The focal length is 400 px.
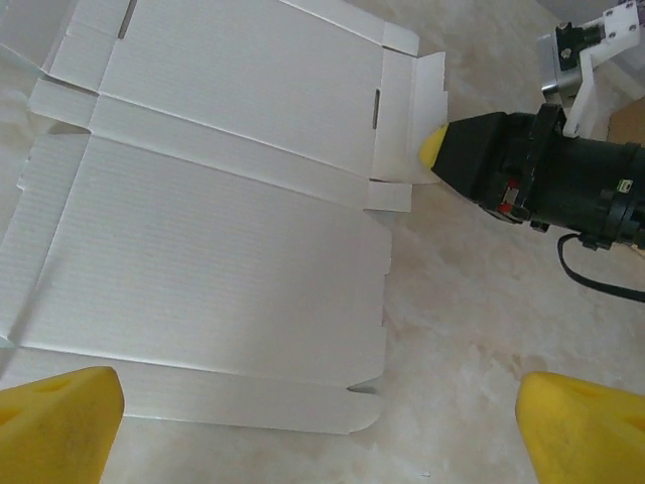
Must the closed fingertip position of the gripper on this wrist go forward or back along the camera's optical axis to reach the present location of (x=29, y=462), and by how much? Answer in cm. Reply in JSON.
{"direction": "back", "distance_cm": 2.8}

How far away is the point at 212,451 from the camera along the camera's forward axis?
0.733ft

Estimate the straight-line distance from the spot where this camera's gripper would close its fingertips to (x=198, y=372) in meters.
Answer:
0.16

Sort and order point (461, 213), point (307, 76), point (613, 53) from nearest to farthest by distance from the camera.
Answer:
point (613, 53) < point (307, 76) < point (461, 213)

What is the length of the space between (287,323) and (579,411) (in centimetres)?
19.8

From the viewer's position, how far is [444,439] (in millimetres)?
280

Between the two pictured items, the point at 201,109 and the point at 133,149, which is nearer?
the point at 133,149

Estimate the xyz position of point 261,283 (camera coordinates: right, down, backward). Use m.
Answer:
(-0.035, 0.025, -0.259)

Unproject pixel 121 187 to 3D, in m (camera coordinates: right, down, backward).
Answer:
(-0.119, -0.036, -0.242)

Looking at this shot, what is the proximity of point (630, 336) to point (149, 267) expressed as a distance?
1.434ft

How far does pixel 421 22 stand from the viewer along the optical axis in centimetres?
38.4

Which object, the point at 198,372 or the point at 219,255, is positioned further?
the point at 219,255

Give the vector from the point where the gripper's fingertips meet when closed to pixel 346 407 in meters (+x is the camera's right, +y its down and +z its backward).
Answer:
(0.019, 0.072, -0.164)

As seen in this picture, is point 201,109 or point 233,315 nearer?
point 233,315

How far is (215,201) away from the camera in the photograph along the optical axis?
262 millimetres

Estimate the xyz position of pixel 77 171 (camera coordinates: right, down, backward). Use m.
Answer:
(-0.143, -0.044, -0.235)

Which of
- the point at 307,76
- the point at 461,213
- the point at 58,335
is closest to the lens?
the point at 58,335

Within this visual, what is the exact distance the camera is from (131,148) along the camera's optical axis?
25.0cm

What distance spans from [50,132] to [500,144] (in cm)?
28.0

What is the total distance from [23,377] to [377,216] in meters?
0.24

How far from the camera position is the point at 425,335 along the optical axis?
296 mm

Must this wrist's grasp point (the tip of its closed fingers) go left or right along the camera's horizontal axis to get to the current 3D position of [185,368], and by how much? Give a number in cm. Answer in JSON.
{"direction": "left", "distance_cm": 7.6}

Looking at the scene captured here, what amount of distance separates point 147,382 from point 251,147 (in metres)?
0.17

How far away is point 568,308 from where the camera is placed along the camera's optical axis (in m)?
0.36

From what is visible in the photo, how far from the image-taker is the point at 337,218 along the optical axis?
29.3 centimetres

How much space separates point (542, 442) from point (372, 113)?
290 mm

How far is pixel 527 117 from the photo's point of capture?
9.86 inches
